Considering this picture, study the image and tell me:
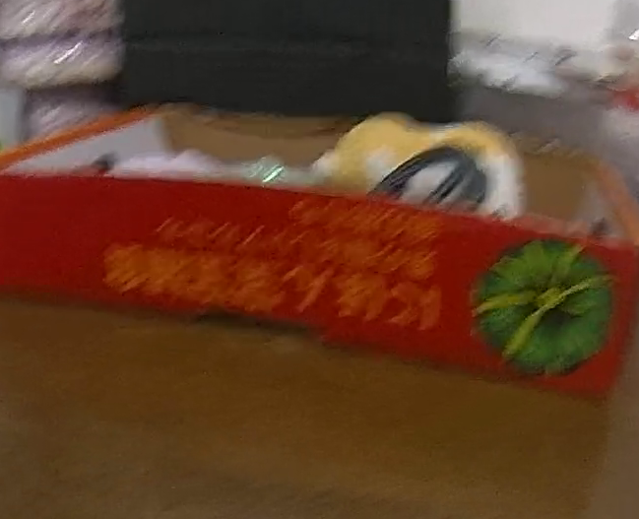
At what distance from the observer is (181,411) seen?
262mm

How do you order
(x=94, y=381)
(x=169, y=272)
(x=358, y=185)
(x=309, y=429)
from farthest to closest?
(x=358, y=185) > (x=169, y=272) > (x=94, y=381) > (x=309, y=429)

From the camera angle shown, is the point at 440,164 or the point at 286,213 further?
the point at 440,164

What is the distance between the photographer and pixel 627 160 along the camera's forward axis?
541mm

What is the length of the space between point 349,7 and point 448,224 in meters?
0.276

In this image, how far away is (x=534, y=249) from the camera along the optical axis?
279 millimetres

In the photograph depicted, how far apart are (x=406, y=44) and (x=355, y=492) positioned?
1.189 feet

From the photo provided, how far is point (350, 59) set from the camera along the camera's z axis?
514mm

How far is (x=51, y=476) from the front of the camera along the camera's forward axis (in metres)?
0.218

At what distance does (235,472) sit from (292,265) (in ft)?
0.352

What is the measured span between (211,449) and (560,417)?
0.141 m

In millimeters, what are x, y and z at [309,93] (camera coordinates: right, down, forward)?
(-3, -122, 528)

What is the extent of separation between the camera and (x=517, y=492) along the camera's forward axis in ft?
0.756

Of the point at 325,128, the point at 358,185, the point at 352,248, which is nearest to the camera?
the point at 352,248

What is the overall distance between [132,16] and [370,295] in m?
0.353

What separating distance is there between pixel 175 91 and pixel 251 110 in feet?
0.202

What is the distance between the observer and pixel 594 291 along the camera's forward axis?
27.7cm

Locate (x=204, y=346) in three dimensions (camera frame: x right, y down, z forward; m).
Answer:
(-0.050, 0.038, 0.313)

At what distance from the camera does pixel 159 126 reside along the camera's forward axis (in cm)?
54.5

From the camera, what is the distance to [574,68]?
0.465 m

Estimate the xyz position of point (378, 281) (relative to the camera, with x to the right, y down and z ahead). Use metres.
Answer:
(0.024, 0.008, 0.303)

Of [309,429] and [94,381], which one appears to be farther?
[94,381]

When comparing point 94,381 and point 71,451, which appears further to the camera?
point 94,381
